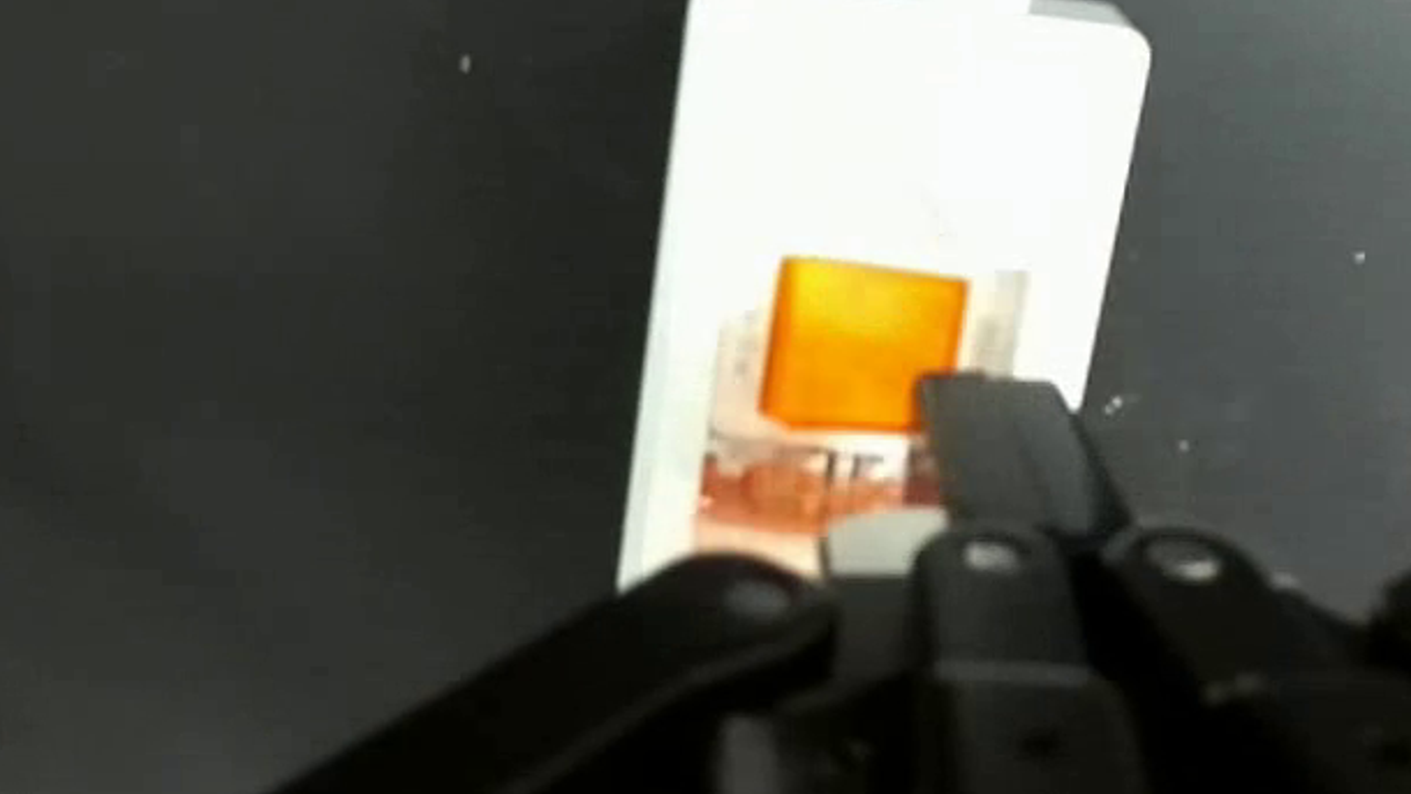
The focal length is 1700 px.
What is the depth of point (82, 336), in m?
0.239
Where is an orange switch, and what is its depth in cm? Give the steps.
Location: (870, 322)
Endpoints: (851, 430), (875, 267)
Size in the image = sqrt((875 - 851)^2 + (430 - 267)^2) = 165 px
Actual size: about 1.9 cm
Distance from the camera = focal length * actual size / size in the image = 1700 * 1.9 / 165 = 19.6 cm
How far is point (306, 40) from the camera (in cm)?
22.5
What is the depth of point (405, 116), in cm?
22.8
